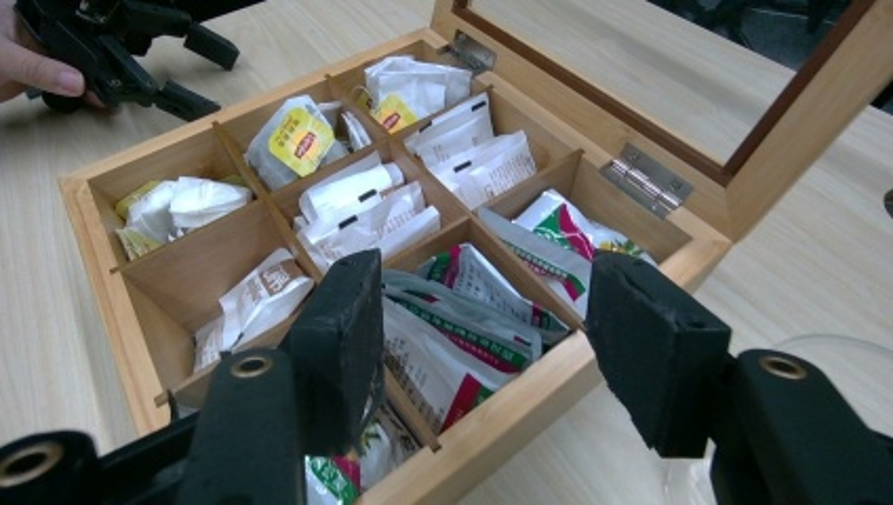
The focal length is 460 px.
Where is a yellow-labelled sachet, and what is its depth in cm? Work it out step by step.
Position in the image: (302, 139)
Edges: (285, 163), (316, 118)
Span in pixels = √((316 - 285)² + (163 - 118)²) = 55 px
Actual span ≈ 2.8 cm
Depth = focal length · actual span / span in pixels = 460 · 2.8 / 55 = 23.4 cm
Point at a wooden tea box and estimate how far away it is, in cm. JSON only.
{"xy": [641, 175], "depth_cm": 21.7}
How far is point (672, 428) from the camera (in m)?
0.074
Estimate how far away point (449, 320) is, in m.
0.170
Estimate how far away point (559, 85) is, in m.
0.242
